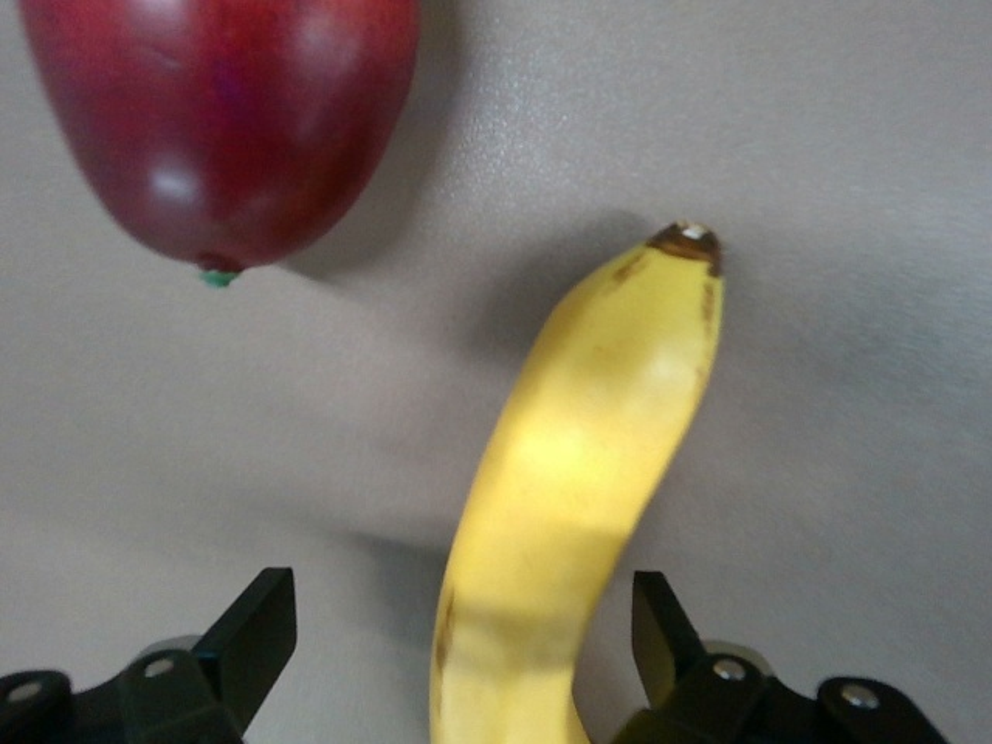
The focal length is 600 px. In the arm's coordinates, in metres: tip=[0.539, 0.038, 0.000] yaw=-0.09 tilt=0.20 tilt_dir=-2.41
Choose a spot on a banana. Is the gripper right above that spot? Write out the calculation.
Banana: at (597, 414)
Spot straight below the gripper: (463, 605)
Offset right in the picture: about 0.034 m
Offset up in the picture: about 0.064 m
Picture right, in the arm's axes = (cos(yaw), sin(yaw)) = (cos(-0.09), sin(-0.09)) = (0.996, -0.090)
Picture up, in the arm's axes = (-sin(yaw), cos(yaw)) = (0.090, 0.996)
Move = offset right * picture right + offset up * picture up = 0.034 * (0.996, -0.090) + 0.064 * (0.090, 0.996) = (0.040, 0.061) m
Target = tip + move = (0.539, 0.038) + (0.040, 0.061) = (0.579, 0.099) m
Distance to move = sqrt(0.040^2 + 0.061^2) = 0.073 m
Lined up (within 0.02 m)? 0.073 >= 0.02, so no
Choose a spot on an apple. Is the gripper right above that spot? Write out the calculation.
Apple: at (228, 124)
Spot straight below the gripper: (463, 605)
Offset right in the picture: about -0.026 m
Offset up in the picture: about 0.117 m
Picture right, in the arm's axes = (cos(yaw), sin(yaw)) = (cos(-0.09), sin(-0.09)) = (0.996, -0.090)
Picture up, in the arm's axes = (-sin(yaw), cos(yaw)) = (0.090, 0.996)
Move = offset right * picture right + offset up * picture up = -0.026 * (0.996, -0.090) + 0.117 * (0.090, 0.996) = (-0.015, 0.119) m
Target = tip + move = (0.539, 0.038) + (-0.015, 0.119) = (0.524, 0.157) m
Distance to move = sqrt((-0.015)^2 + 0.119^2) = 0.120 m
Lined up (within 0.02 m)? 0.120 >= 0.02, so no
